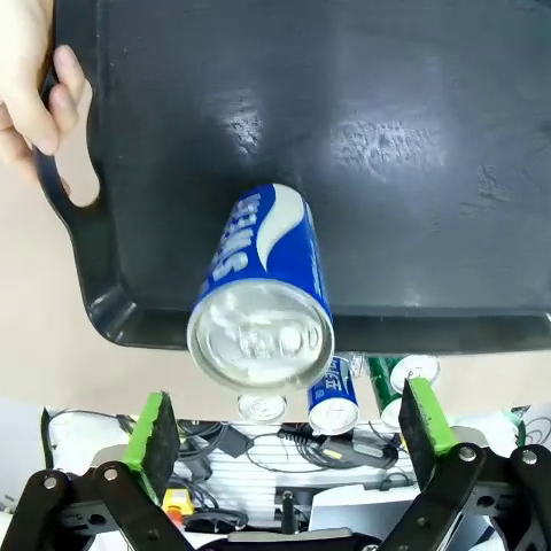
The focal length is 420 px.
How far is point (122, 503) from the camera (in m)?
0.087
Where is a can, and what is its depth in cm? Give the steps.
Location: (332, 398)
Edge pixels: (308, 397), (355, 395)
Span in the image = √((355 - 308)² + (397 - 395)²) = 47 px
True span ≈ 4.7 cm
Depth = focal length × true span / span in the image = 420 × 4.7 / 47 = 42.0 cm
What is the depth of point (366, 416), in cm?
58.9
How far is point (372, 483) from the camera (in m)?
0.864
